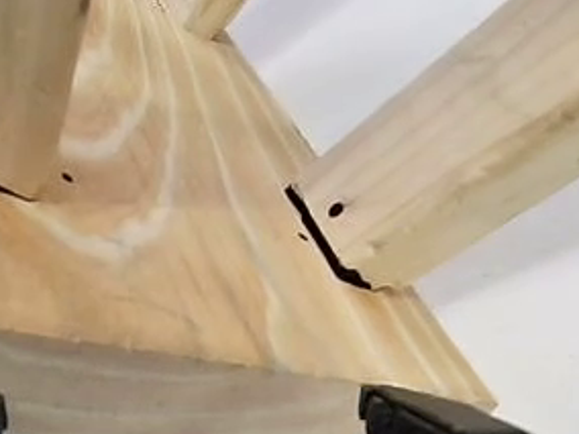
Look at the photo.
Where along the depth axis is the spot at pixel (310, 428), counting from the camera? 12.9 centimetres.
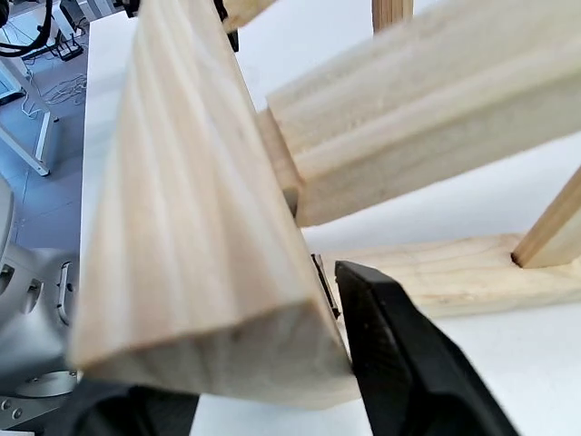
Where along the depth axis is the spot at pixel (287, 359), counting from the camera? 6.6 centimetres.
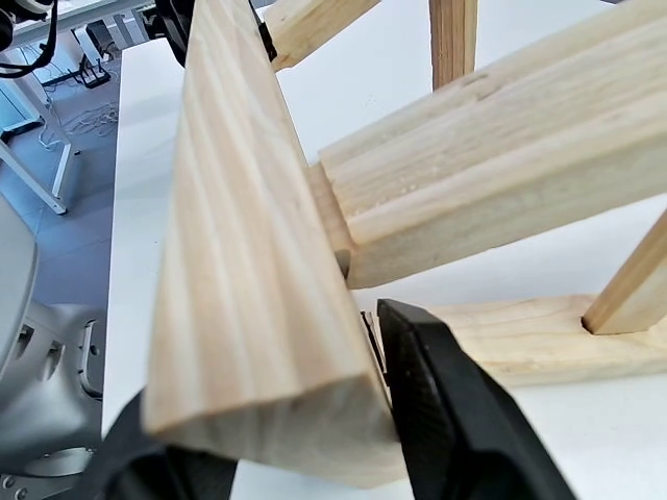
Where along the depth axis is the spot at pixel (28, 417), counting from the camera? 23.1 centimetres.
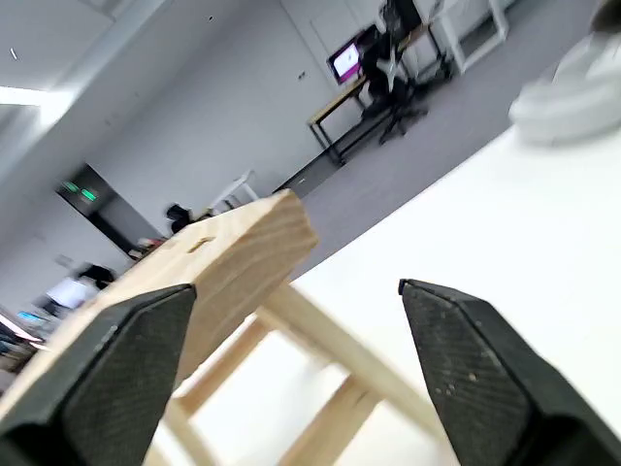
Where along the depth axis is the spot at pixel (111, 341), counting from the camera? 6.1 centimetres.
